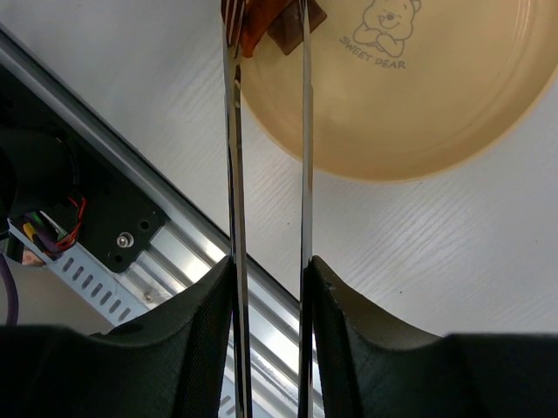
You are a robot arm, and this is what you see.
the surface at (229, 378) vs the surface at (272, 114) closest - The surface at (272, 114)
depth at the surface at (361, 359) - 5.4 cm
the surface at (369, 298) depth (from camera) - 26.4 cm
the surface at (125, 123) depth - 26.1 cm
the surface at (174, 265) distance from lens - 28.1 cm
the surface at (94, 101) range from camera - 26.1 cm
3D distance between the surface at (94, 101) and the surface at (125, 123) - 2.9 cm
